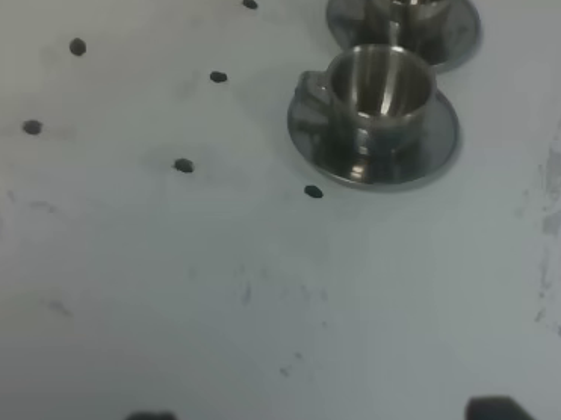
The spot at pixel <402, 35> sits 559 millimetres from the camera.
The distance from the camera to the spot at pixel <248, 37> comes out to 575 millimetres.
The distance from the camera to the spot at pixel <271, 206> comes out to 484 millimetres.
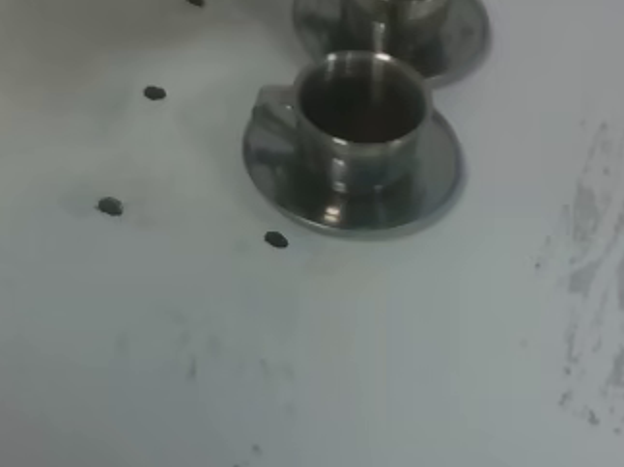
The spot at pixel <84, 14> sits 582 millimetres from the camera.
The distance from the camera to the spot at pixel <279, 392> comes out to 440 millimetres.
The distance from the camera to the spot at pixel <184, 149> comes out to 524 millimetres.
